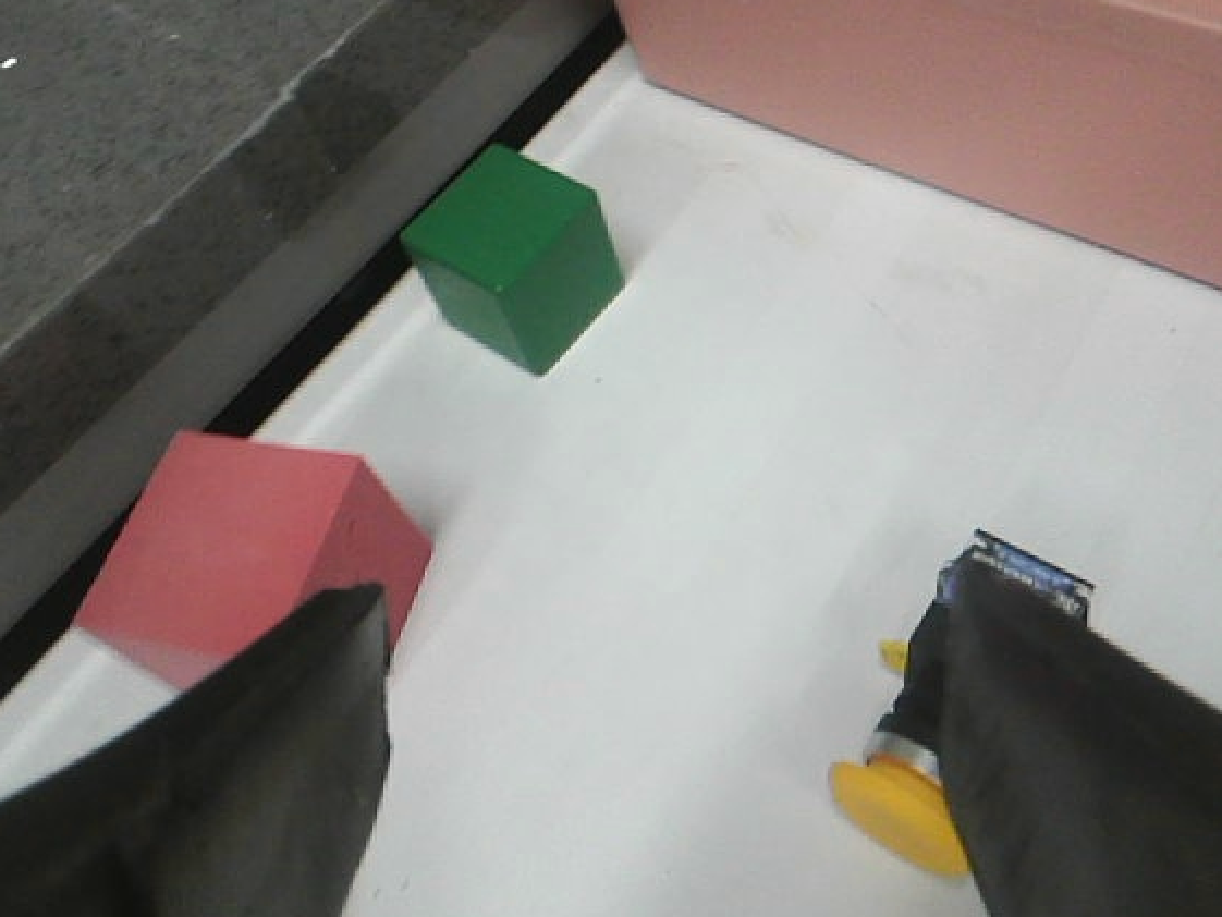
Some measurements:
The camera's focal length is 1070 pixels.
How wide does the hand have to open to take the green cube seen at column 512, row 255 (cm)?

about 6.2 cm

How far is it from the green cube seen at column 512, row 255 over to the pink bin seen at column 1138, row 92 (cm)?

about 17.8 cm

Guess how far the pink bin seen at column 1138, row 92 is from the lens. [cm]

about 28.6 cm

How far away does the green cube seen at column 512, row 255 sit from the point where this was shot (cm)?

about 32.3 cm

